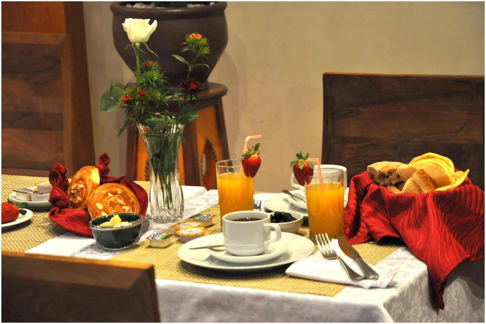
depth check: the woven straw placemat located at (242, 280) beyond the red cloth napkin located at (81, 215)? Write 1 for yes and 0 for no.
0

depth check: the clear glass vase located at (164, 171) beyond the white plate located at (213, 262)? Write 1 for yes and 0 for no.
1

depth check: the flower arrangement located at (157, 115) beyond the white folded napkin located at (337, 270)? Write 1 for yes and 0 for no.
1

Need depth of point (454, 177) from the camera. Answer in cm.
about 192.2 centimetres

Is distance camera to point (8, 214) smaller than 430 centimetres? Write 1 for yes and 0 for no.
1

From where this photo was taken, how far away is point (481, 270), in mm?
about 1877 millimetres

